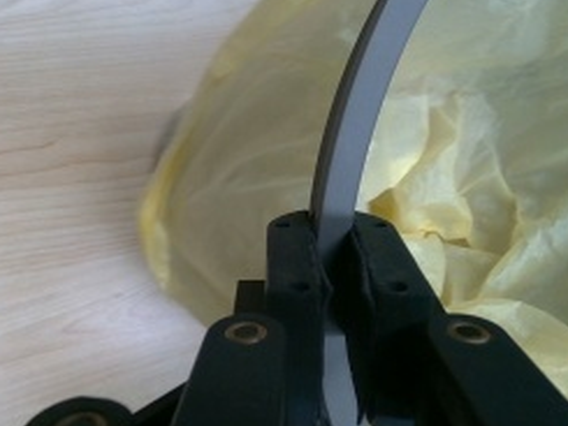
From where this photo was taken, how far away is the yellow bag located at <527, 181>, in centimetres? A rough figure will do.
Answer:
About 29 centimetres.
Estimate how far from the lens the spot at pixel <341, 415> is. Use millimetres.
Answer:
About 112 millimetres.
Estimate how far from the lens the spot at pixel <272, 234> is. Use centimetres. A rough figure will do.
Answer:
About 10 centimetres.
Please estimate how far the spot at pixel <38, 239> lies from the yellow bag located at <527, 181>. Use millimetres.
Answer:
About 309 millimetres.
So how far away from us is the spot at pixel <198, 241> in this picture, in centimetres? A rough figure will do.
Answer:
About 22 centimetres.
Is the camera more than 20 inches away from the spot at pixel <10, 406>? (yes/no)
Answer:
No.
